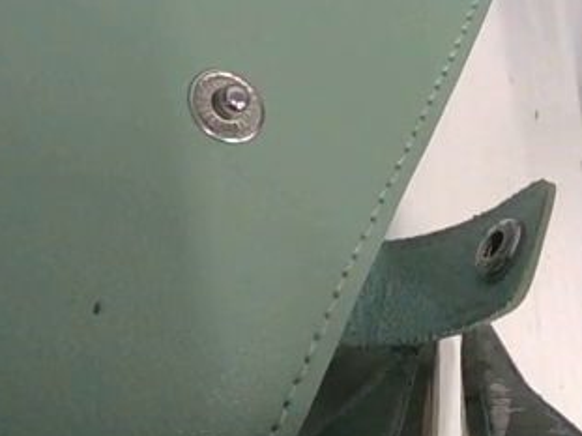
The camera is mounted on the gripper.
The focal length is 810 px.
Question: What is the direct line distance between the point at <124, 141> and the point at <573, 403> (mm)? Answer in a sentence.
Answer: The estimated distance from the point at <573, 403> to the point at <124, 141> is 132 mm.

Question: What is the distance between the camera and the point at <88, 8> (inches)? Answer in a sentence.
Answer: The distance from the camera to the point at <88, 8> is 3.6 in.

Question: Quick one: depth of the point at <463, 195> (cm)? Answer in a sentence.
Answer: From the viewpoint of this photo, the point at <463, 195> is 16.7 cm away.

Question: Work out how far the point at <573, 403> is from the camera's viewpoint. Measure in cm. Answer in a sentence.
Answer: The distance from the camera to the point at <573, 403> is 17.9 cm.

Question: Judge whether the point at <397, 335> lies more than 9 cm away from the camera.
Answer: yes

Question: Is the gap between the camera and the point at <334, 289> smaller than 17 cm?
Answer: yes

